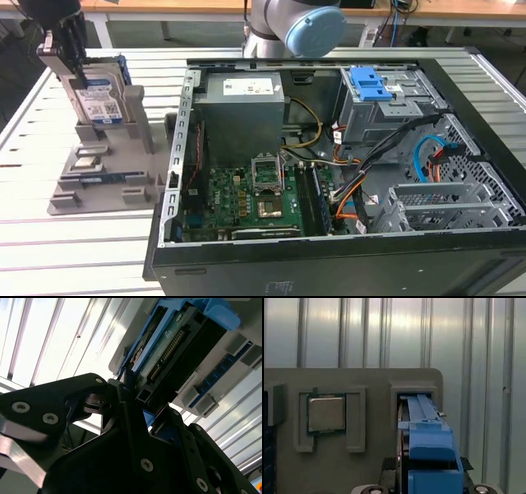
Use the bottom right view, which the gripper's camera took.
Tell me how far into the scene the processor chip at (326,413) sits, measured from the camera. -> 10.7 in
I'd like to know the width of the processor chip at (326,413). -> 1.3 in
